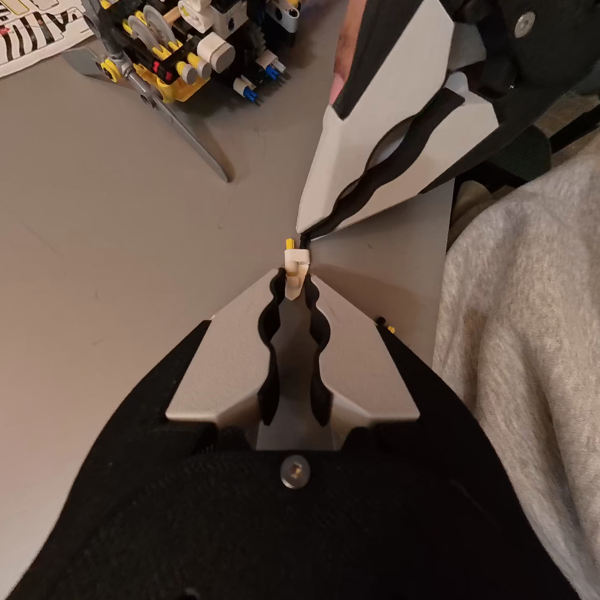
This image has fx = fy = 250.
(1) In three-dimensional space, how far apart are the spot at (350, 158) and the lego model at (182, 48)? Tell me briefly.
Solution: 10.2 cm
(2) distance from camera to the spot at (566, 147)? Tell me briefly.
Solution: Roughly 42.4 cm from the viewpoint.
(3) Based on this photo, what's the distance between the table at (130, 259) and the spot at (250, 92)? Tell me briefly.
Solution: Somewhere around 13.2 cm.
